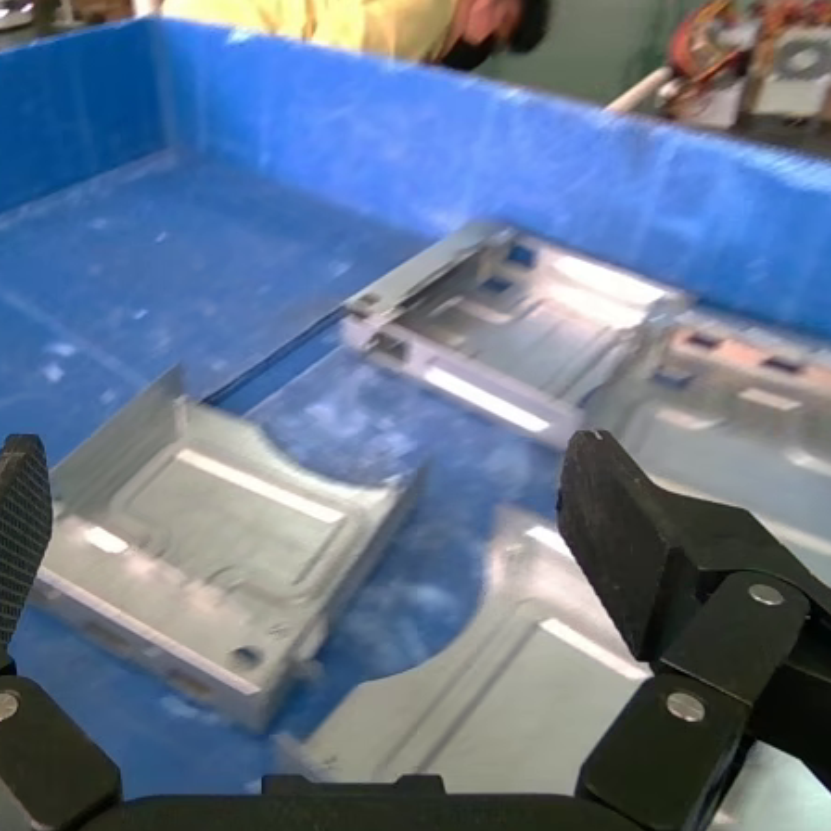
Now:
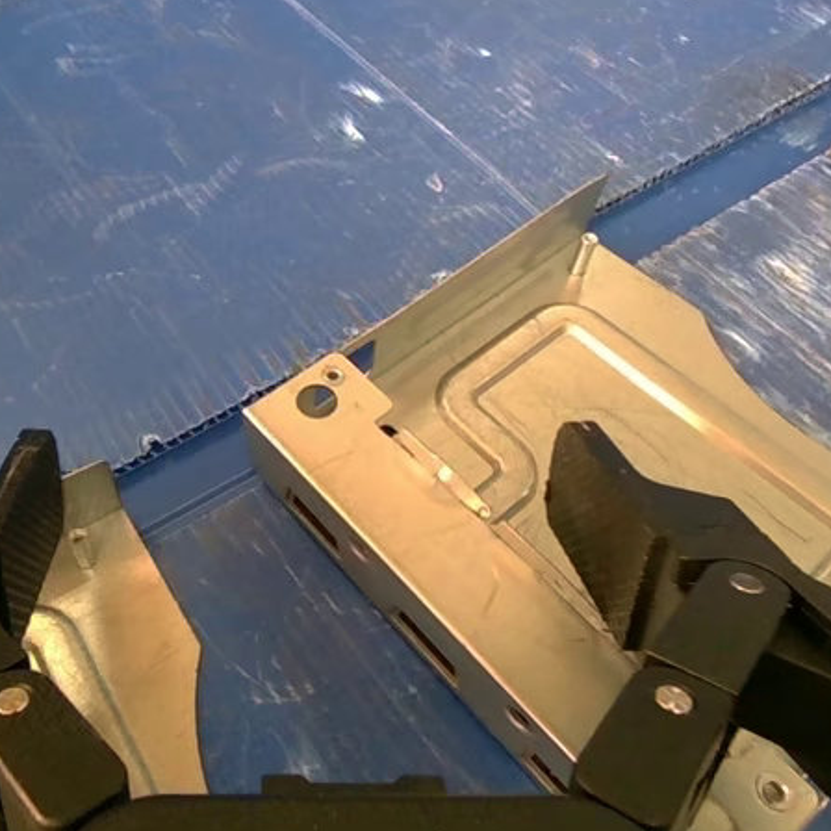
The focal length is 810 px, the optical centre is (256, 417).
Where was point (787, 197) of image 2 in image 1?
[321, 371]
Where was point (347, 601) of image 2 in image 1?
[58, 643]
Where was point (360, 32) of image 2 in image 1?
[59, 312]
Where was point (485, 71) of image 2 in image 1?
[139, 325]
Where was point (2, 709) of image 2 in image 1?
on the gripper
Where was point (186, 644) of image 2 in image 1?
out of view
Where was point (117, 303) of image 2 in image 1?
out of view
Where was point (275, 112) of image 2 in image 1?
[2, 369]
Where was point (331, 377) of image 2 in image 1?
hidden
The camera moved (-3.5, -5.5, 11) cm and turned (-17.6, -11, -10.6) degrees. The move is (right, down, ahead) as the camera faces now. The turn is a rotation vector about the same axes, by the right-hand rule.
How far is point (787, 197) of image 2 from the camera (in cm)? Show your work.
Match in image 1: (321, 371)
Lens distortion: small
With the camera's turn undone = (321, 371) rotated by (17.6, 11, 10.6) degrees = (525, 133)
Disparity in x = 525 - 787 = -262 px
Pixels from centre = 525 - 256 = 269 px
Depth = (focal length * move right - pixels from centre * move ahead) / disparity = (810 * (-3.5) - 269 * 11) / (-262) = (-2835 - 2959) / (-262) = -5794 / (-262) = 22.1 cm
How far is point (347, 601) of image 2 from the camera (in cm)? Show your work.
Match in image 1: (58, 643)
Lens distortion: small
With the camera's turn undone = (58, 643) rotated by (17.6, 11, 10.6) degrees = (208, 363)
Disparity in y = 363 - 601 = -238 px
Pixels from centre = 363 - 417 = -54 px
Depth = (focal length * move down - pixels from centre * move ahead) / disparity = (810 * (-5.5) - (-54) * 11) / (-238) = (-4455 - (-594)) / (-238) = -3861 / (-238) = 16.2 cm
